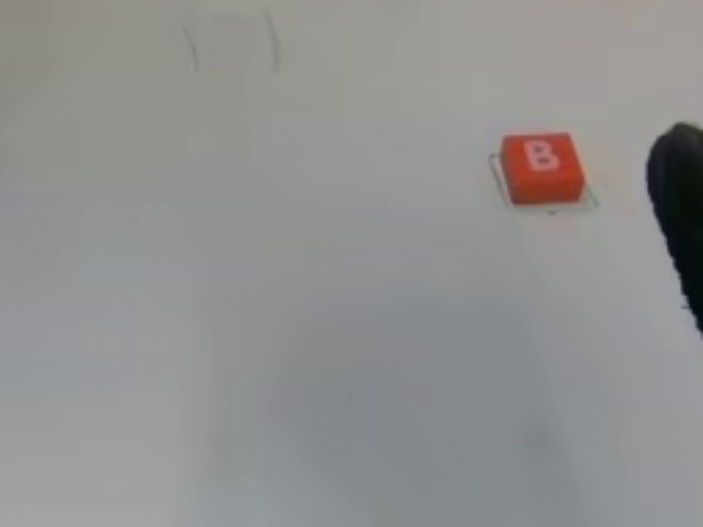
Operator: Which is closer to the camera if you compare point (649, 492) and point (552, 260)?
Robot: point (649, 492)
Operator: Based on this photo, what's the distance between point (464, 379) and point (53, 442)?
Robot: roughly 158 millimetres
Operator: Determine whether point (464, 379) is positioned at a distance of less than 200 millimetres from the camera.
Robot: no
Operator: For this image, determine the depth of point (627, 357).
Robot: roughly 362 millimetres
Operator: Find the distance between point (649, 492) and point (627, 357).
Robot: roughly 54 millimetres
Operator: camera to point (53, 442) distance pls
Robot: roughly 332 millimetres
